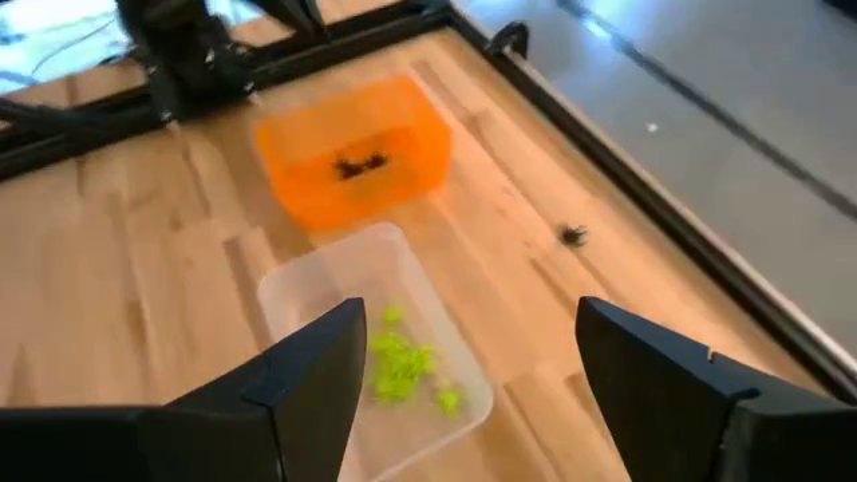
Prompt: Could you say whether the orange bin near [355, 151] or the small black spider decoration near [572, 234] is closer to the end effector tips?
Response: the small black spider decoration

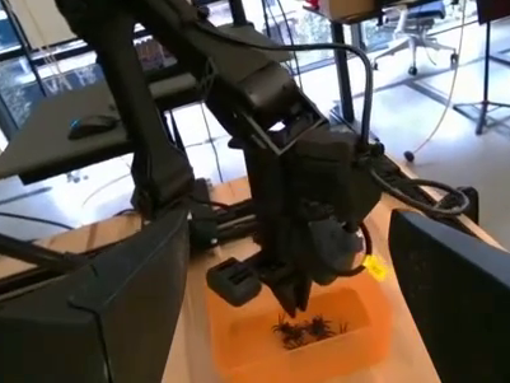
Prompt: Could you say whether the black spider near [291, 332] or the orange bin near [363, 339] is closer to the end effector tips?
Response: the orange bin

